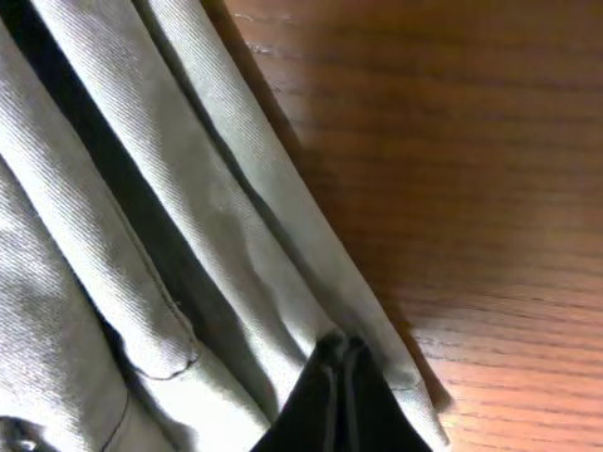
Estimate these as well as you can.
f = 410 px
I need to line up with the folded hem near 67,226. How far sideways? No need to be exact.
left by 5 cm
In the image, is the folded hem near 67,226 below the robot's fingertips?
no
